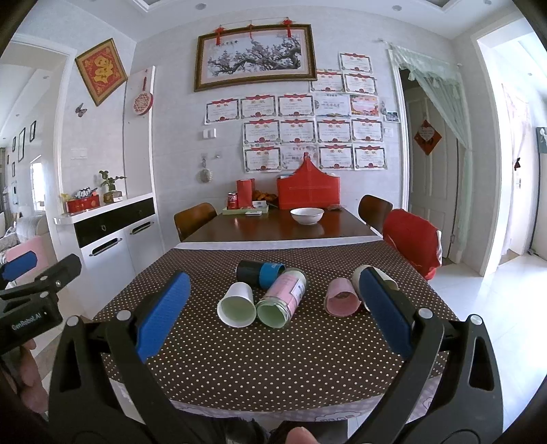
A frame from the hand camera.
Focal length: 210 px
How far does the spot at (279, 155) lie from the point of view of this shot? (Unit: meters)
1.510 meters
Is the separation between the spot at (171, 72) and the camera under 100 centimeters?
no
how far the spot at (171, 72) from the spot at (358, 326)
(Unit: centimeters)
209.1 centimeters
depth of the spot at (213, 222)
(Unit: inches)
44.9 inches
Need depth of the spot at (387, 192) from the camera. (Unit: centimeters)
150.7 centimeters
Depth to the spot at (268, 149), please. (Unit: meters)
1.507 meters
